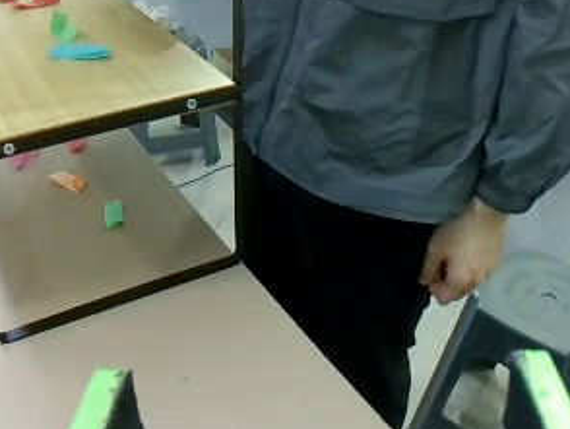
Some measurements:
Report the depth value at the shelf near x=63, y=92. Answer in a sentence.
The depth is 47.1 centimetres.
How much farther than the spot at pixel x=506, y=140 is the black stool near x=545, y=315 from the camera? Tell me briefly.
Looks like 63.1 centimetres.
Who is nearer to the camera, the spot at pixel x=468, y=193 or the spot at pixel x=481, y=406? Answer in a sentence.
That's the spot at pixel x=468, y=193.
